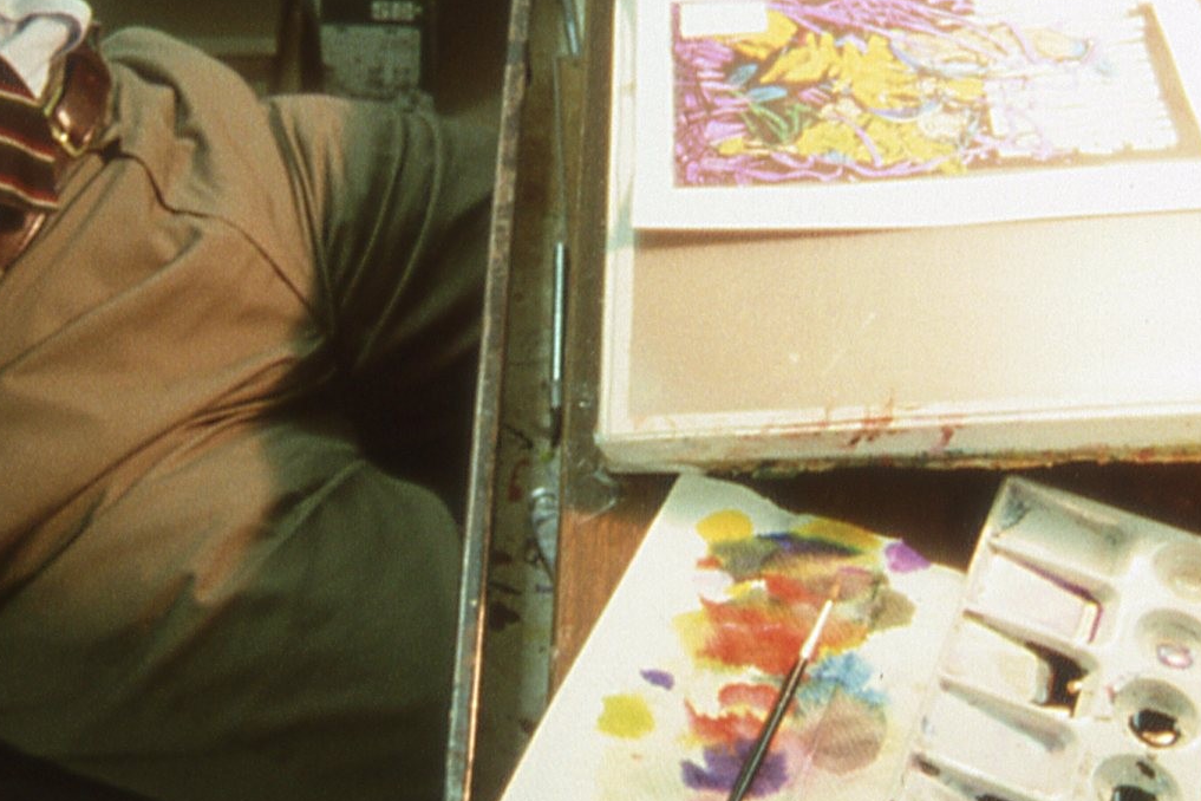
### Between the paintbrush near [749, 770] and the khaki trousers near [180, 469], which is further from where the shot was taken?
I think the khaki trousers.

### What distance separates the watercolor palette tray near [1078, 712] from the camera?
The watercolor palette tray near [1078, 712] sits about 77.9 cm away.

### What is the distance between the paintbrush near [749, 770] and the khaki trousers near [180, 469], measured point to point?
About 49.9 cm, straight-line.

